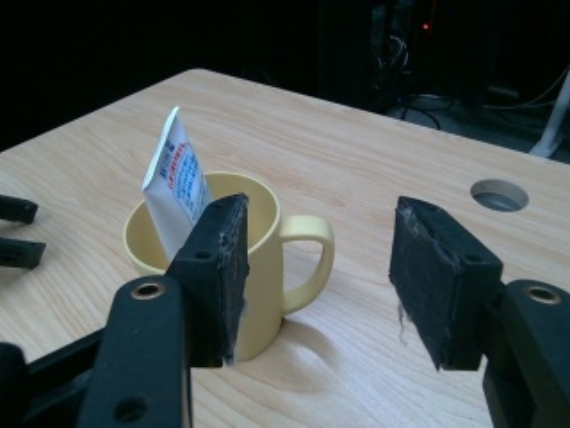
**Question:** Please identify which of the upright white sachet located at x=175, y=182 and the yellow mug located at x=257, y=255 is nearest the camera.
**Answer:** The upright white sachet

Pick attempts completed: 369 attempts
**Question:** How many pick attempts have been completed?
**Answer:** 369 attempts

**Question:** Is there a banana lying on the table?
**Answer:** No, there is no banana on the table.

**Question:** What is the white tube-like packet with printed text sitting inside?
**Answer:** A yellow mug

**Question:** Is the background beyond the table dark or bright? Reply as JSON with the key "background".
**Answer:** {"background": "dark"}

